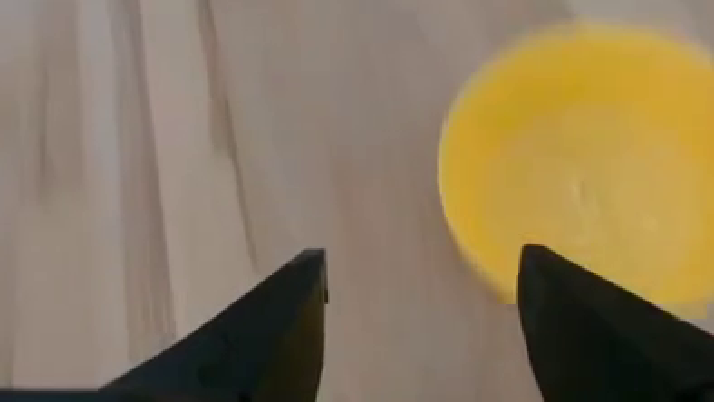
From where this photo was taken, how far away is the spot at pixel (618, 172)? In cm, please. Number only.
25.4

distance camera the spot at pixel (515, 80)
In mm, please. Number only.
250

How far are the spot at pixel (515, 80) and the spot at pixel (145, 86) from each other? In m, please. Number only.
0.216

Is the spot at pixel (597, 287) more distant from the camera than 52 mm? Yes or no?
Yes

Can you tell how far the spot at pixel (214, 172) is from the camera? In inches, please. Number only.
12.4

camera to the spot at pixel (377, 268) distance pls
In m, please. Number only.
0.273

